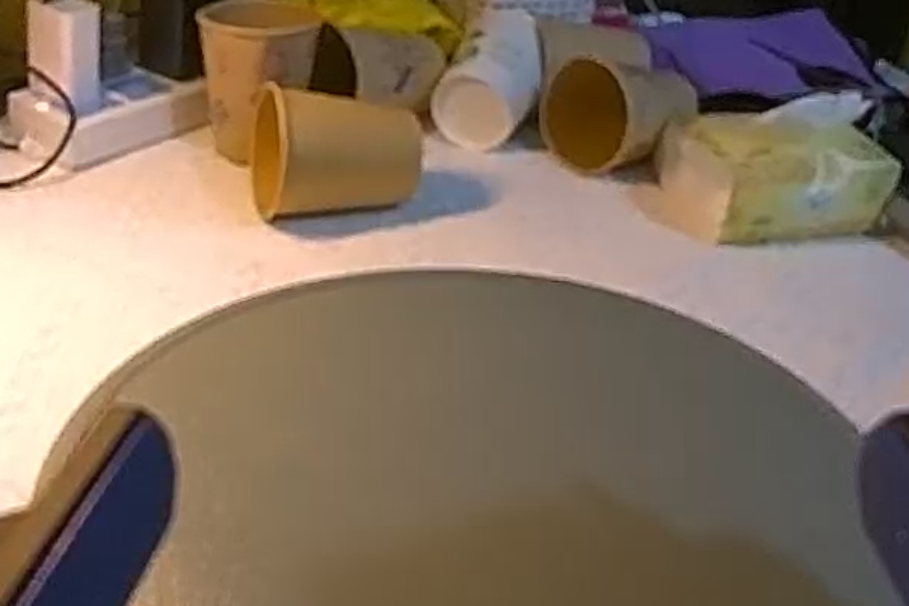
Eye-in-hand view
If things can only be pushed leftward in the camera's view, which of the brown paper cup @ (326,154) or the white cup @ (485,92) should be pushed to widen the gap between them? the brown paper cup
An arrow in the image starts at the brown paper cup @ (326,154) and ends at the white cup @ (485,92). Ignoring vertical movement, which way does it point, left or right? right
